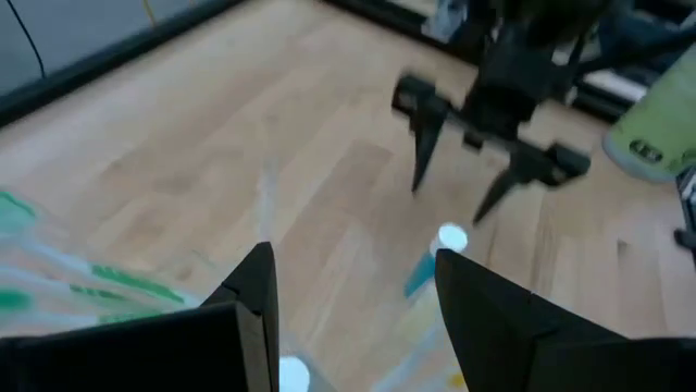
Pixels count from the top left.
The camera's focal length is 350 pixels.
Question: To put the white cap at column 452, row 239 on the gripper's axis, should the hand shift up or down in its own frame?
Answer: The gripper should go down.

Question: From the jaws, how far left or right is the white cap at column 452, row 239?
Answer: It comes to 65 millimetres to the right.

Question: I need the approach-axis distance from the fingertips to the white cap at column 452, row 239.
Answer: Roughly 140 millimetres.

